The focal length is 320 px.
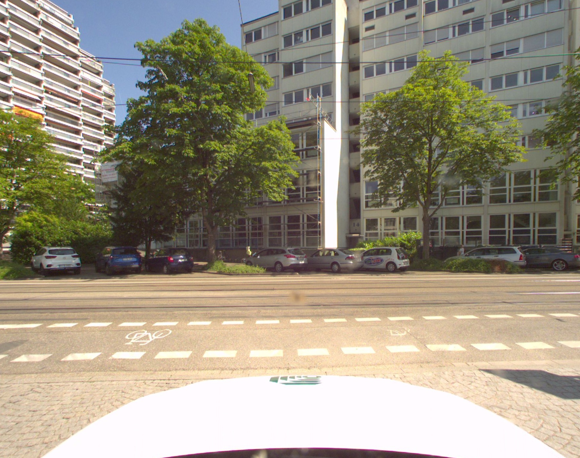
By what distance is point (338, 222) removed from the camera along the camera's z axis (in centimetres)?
3002

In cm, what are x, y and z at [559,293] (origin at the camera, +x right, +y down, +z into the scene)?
(825, 195, 956)

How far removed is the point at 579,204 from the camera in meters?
29.2

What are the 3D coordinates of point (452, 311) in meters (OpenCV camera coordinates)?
(3.73, 1.88, 7.14)

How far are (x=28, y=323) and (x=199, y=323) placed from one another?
378 centimetres

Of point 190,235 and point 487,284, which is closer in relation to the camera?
point 487,284

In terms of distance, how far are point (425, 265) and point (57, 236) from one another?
27448 millimetres

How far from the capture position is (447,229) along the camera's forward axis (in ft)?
114

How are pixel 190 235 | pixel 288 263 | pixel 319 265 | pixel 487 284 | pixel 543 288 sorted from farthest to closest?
1. pixel 190 235
2. pixel 319 265
3. pixel 288 263
4. pixel 487 284
5. pixel 543 288

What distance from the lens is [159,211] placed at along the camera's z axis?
824 inches

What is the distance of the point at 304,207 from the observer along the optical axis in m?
27.2

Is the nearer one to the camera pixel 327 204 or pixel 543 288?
pixel 543 288

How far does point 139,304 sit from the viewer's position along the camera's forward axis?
8.50 meters

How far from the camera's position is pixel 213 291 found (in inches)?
419

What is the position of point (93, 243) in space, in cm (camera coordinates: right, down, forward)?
(-1478, 114, 2389)

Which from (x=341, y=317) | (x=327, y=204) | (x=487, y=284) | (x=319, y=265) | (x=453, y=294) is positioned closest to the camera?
(x=341, y=317)

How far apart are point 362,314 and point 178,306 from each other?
463 cm

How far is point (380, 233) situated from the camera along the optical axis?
31.4 m

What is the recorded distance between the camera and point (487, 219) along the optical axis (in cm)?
2892

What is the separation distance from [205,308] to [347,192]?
27182 millimetres

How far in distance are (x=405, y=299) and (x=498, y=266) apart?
1187 centimetres

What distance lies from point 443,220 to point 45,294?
30.6m
